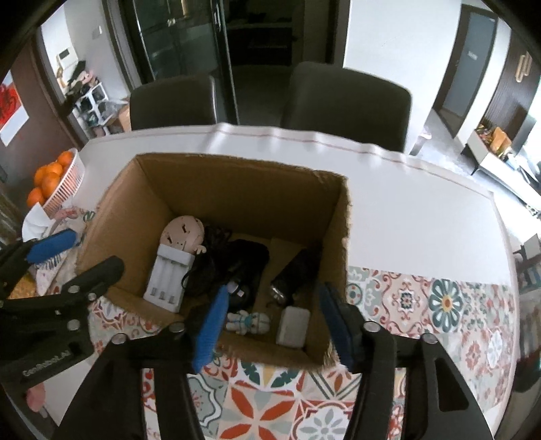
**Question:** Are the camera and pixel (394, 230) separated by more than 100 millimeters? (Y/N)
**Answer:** Y

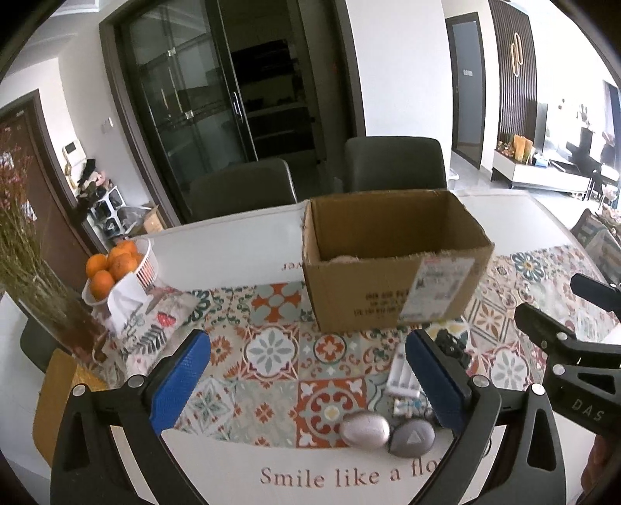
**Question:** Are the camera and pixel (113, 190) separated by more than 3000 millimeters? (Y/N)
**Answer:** N

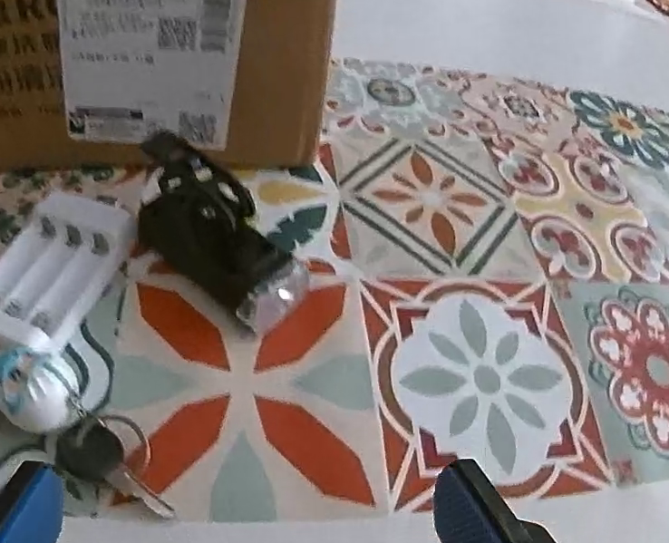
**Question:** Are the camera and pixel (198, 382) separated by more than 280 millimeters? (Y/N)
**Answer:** N

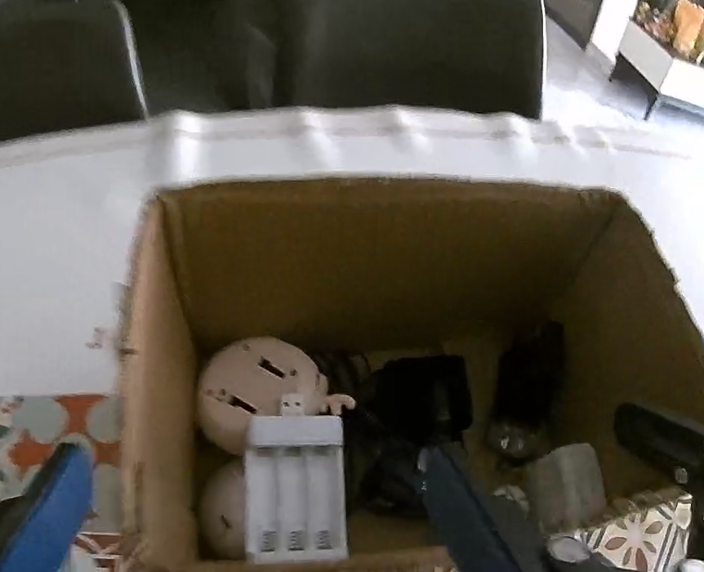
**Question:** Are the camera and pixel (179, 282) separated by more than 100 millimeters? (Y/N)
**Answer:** Y

